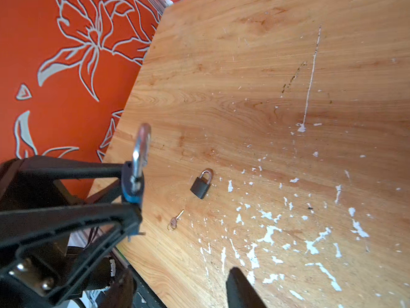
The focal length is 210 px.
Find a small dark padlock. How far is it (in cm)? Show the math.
Position in the image: (201, 184)
Opposite edges: (196, 195), (209, 168)
Apparent span = √((209 - 196)² + (195 - 168)²) = 30 px
Real span ≈ 5.4 cm
Distance = focal length · real span / apparent span = 210 · 5.4 / 30 = 37.8 cm
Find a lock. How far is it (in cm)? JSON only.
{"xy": [132, 185], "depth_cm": 13.6}
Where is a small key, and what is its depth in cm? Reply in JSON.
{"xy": [176, 219], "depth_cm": 42.4}
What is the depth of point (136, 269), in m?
0.452
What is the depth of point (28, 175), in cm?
15.0
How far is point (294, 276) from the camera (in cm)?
27.1
